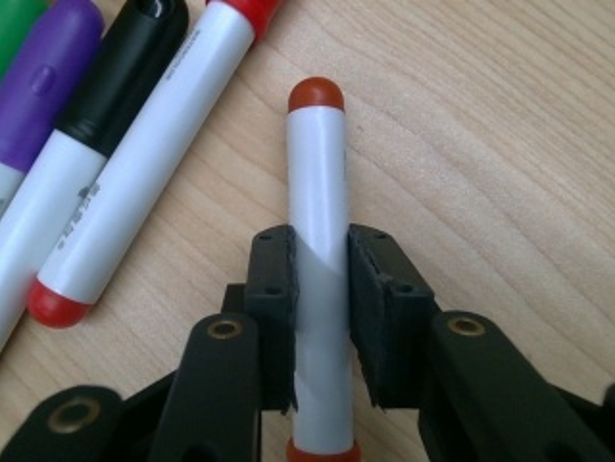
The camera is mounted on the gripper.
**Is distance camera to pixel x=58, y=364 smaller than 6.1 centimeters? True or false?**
false

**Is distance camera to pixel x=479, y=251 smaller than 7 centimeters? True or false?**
false

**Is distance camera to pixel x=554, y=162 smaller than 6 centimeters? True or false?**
false

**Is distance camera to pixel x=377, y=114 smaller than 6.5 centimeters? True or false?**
false

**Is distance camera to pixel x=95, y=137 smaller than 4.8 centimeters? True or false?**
false

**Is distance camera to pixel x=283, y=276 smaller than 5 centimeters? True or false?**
false

